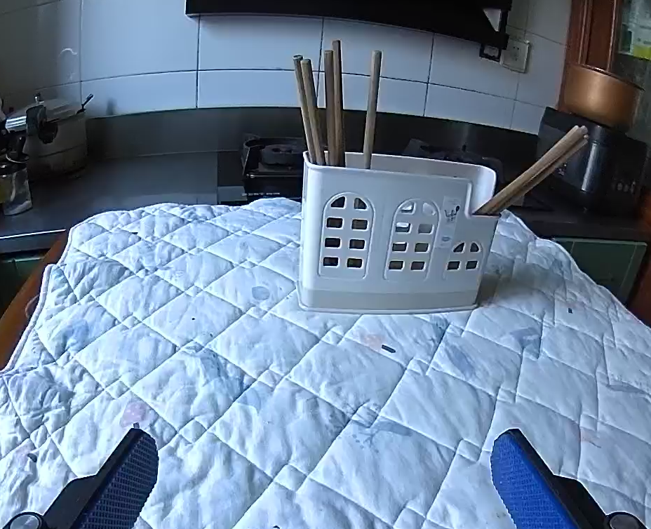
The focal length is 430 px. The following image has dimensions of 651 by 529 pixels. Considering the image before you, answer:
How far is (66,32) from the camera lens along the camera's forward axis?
0.88 m

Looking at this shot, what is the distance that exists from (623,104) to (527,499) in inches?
46.01

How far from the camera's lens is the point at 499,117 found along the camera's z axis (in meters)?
1.28

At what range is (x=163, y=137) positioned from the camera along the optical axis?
1.06 m

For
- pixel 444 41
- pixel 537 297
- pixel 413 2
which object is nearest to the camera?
pixel 537 297

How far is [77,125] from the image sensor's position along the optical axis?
0.88 meters

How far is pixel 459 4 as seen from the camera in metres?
1.03

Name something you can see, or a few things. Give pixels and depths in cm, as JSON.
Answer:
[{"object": "white utensil holder", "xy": [393, 235], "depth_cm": 38.8}, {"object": "quilted cloth", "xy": [320, 456], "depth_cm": 26.1}]

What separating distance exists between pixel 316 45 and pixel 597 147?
2.538 ft

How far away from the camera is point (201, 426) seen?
0.905 feet

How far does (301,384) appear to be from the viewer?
322 mm

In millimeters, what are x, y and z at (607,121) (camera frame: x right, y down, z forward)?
(720, -392, 905)

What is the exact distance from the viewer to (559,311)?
456mm

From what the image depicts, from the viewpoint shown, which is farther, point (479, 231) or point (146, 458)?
point (479, 231)

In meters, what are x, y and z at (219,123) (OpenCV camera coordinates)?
(-0.280, -0.380, 1.092)

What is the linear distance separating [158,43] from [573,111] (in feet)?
3.63

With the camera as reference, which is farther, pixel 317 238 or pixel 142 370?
pixel 317 238

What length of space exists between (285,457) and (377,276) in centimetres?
20.0
